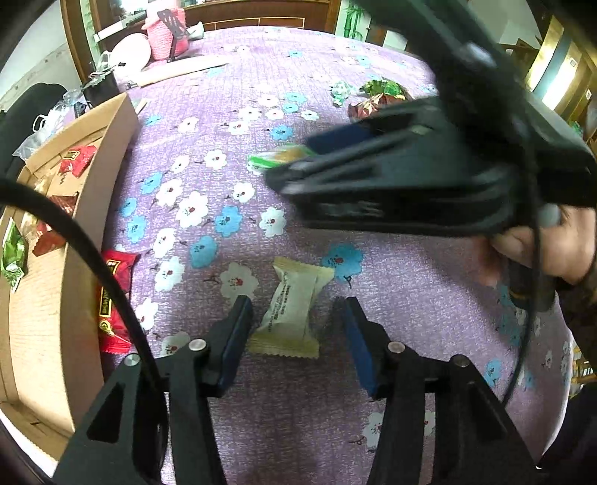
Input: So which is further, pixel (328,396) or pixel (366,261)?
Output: Pixel (366,261)
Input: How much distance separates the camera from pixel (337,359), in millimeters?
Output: 114 millimeters
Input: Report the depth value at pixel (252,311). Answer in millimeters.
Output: 114 millimeters
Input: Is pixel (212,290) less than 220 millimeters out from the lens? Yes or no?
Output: Yes
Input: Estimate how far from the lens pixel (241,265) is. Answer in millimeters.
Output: 132 millimeters
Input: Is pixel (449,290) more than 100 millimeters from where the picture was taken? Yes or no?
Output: Yes
